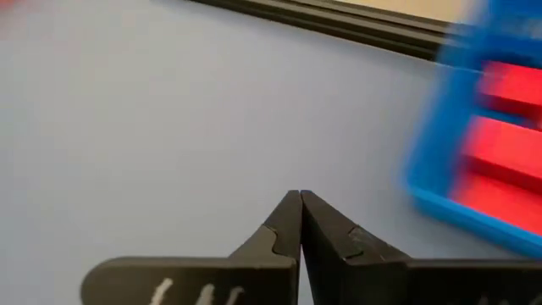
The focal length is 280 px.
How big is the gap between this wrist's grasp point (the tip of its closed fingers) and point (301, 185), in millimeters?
89

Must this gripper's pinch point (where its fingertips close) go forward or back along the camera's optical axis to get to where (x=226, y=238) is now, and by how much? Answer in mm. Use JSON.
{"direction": "forward", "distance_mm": 80}

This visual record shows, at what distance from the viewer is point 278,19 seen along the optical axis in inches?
11.17

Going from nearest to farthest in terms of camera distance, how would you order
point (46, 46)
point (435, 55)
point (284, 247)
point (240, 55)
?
point (284, 247) → point (435, 55) → point (240, 55) → point (46, 46)

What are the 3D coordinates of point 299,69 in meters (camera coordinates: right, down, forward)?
(0.025, -0.076, 0.249)

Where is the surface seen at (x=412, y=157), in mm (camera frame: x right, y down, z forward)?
(98, 3, 191)

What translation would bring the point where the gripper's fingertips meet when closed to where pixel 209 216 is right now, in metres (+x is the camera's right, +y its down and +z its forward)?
(-0.056, 0.028, 0.090)

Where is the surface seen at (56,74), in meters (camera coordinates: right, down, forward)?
(-0.252, -0.092, 0.316)

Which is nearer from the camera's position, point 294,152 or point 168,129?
point 294,152

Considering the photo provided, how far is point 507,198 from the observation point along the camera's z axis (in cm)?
16.2

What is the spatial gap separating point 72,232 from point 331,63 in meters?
0.258

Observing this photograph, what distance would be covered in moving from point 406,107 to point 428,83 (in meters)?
0.030

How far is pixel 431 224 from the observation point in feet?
0.553

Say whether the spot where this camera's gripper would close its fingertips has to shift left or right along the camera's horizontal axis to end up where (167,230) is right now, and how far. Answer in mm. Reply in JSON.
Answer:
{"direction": "left", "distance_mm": 88}

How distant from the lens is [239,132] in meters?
0.229

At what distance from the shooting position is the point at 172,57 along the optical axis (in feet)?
0.956

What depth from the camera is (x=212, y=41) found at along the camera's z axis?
290 millimetres

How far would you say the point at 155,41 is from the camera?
30.9 centimetres

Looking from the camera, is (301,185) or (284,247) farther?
(301,185)

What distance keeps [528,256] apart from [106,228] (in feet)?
0.903

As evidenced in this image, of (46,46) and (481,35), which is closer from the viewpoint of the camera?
(481,35)

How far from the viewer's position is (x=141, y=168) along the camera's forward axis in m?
0.231

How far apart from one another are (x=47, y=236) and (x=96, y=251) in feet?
0.166

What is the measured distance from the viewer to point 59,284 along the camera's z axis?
19.6 cm

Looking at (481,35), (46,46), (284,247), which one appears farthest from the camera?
(46,46)
